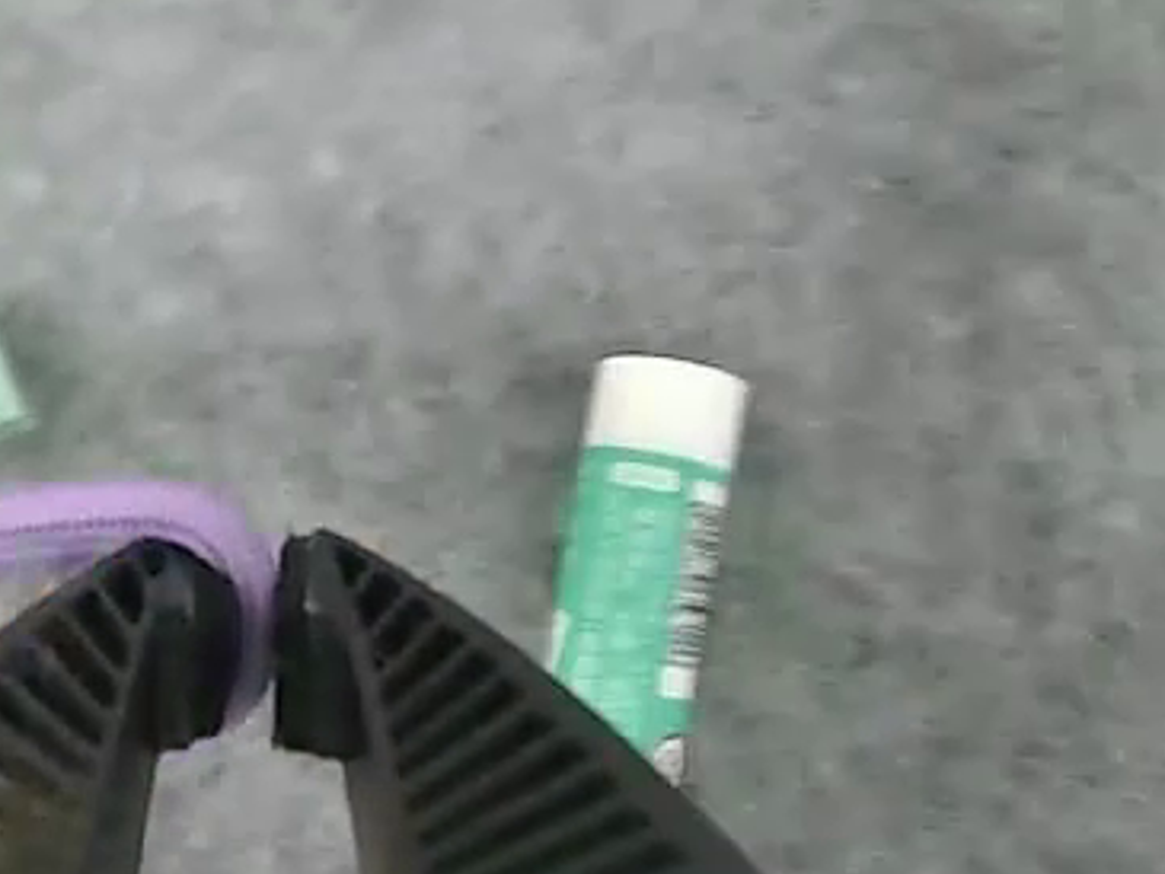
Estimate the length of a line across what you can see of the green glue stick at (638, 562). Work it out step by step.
Physical span ≈ 2.1 cm
Opposite edges: (555, 548), (716, 576)
Apparent span = √((716 - 555)² + (576 - 548)²) = 163 px
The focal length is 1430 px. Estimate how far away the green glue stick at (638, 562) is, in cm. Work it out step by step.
Depth = focal length × physical span / apparent span = 1430 × 2.1 / 163 = 18.4 cm
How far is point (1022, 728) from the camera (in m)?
0.203
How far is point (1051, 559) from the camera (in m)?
0.208
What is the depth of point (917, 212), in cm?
21.7
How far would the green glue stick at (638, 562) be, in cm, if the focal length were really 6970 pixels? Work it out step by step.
Depth = focal length × physical span / apparent span = 6970 × 2.1 / 163 = 89.8 cm
